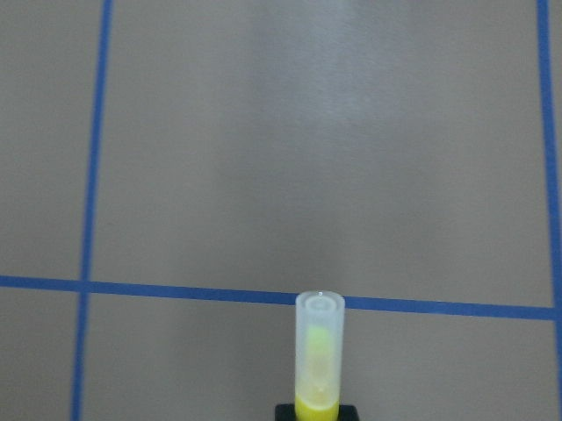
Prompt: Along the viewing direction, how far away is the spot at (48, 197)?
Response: 42 centimeters

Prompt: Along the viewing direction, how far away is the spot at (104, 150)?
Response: 42 centimeters

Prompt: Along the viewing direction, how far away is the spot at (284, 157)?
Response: 39 centimeters

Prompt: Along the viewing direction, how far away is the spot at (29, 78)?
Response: 44 centimeters

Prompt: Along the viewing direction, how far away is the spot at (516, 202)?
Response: 36 centimeters

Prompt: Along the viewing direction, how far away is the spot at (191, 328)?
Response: 38 centimeters

